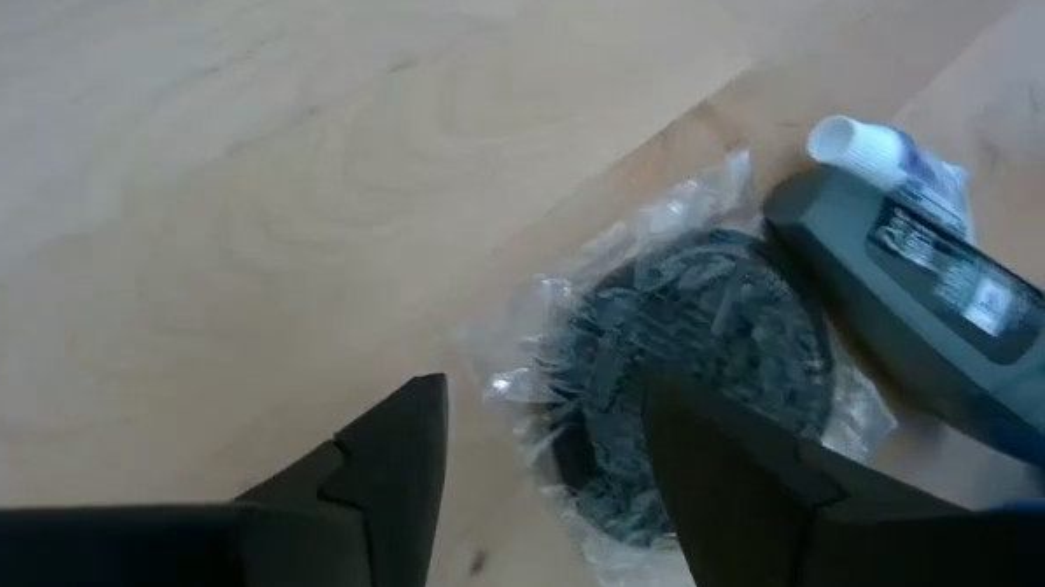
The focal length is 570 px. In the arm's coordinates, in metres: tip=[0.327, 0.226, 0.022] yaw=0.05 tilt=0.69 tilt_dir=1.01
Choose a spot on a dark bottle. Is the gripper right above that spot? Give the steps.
Dark bottle: at (914, 289)
Spot straight below the gripper: (486, 388)
Error right in the picture ≈ 0.114 m
Error up in the picture ≈ 0.026 m
Picture right, in the arm's axes = (cos(yaw), sin(yaw)) = (cos(0.05), sin(0.05)) = (0.999, 0.050)
Picture up, in the arm's axes = (-sin(yaw), cos(yaw)) = (-0.050, 0.999)
Move = error right × picture right + error up × picture up = 0.114 × (0.999, 0.050) + 0.026 × (-0.050, 0.999) = (0.113, 0.032) m
Target = tip + move = (0.327, 0.226) + (0.113, 0.032) = (0.440, 0.258) m
Length of the move = √(0.113² + 0.032²) = 0.117 m
Lined up (within 0.02 m)? 0.117 ≥ 0.02, so no
